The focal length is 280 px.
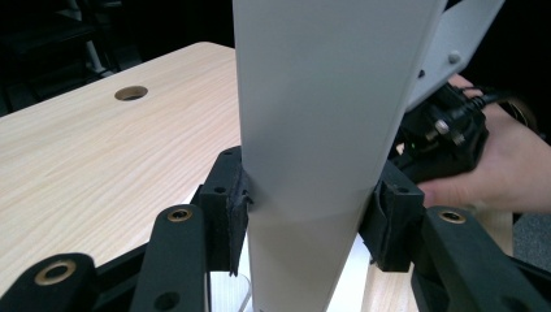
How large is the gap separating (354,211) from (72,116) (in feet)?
1.448

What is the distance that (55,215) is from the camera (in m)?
0.264

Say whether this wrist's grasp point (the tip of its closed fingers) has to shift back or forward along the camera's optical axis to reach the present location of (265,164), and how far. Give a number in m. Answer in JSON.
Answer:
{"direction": "back", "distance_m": 0.034}

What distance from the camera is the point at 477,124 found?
0.183m

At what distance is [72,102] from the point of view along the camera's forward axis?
0.422m

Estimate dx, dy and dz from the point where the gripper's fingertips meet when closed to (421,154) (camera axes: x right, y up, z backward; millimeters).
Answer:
(95, 9, -87)

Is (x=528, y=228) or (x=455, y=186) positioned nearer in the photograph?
(x=455, y=186)

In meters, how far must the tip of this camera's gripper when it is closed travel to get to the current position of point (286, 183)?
0.032

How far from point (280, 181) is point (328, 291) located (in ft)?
0.197

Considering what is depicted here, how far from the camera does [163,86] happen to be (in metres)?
0.464

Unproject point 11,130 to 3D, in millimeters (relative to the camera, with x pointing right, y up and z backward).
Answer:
(-344, 33, -364)

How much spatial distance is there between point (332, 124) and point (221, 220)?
0.037 meters

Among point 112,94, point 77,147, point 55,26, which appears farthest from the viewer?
point 55,26

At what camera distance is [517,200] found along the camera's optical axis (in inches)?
7.70

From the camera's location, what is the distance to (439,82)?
16.5 centimetres

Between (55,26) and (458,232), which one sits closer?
(458,232)

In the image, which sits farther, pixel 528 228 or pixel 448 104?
pixel 528 228

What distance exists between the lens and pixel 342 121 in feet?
0.219

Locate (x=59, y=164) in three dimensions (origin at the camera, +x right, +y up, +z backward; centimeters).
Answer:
(-24.5, -0.9, -31.7)

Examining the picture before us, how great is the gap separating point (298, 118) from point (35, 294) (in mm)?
60

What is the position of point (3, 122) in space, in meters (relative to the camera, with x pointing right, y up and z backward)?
(-0.366, 0.045, -0.377)

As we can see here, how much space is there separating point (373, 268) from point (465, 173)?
0.104m

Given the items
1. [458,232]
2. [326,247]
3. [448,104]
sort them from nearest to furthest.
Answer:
[458,232] → [326,247] → [448,104]

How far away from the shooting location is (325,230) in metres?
0.090

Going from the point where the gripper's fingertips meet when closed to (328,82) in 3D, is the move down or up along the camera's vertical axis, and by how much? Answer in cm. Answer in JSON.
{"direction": "up", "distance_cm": 2.3}

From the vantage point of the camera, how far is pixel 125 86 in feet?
1.521

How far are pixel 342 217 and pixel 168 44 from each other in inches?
54.07
